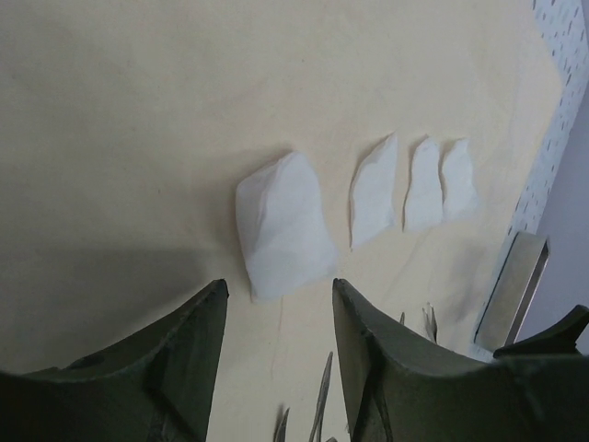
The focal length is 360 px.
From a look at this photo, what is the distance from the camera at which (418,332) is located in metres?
0.38

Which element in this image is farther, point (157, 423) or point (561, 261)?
point (561, 261)

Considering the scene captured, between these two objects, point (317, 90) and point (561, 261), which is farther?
point (561, 261)

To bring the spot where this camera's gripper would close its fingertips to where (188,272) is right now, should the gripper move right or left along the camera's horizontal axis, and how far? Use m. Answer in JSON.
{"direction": "left", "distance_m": 0.038}

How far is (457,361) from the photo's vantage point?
0.07 metres

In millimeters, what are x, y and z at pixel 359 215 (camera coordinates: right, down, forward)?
(37, -6, 228)

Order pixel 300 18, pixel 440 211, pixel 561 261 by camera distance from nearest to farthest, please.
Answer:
pixel 300 18 → pixel 440 211 → pixel 561 261

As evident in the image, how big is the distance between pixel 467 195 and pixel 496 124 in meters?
0.10

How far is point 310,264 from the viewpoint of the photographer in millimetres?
202

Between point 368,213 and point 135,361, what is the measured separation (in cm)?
18.4

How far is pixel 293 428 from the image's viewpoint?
0.818 ft

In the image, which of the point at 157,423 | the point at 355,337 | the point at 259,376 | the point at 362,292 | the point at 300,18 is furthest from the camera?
the point at 362,292

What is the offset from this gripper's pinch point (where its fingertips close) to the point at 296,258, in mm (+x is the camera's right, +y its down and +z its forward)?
(6, -6, 43)

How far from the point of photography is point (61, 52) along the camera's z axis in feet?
0.32

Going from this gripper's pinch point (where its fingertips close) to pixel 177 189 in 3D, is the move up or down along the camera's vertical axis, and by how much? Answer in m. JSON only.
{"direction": "up", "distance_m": 0.037}

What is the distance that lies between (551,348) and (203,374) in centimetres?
48.4

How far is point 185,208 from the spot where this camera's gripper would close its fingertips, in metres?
0.05

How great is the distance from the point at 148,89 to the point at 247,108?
0.04 m

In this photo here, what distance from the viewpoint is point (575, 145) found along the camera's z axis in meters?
0.78

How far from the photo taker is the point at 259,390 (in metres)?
0.21

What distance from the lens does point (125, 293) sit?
13.0 cm

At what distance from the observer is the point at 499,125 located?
376 millimetres

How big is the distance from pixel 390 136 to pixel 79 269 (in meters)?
0.18

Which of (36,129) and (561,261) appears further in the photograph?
(561,261)

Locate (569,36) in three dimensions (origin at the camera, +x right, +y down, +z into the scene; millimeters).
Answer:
(392, -274, 519)

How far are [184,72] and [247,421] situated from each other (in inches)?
7.37

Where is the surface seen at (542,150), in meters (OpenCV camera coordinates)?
(0.415, -0.126, 0.609)
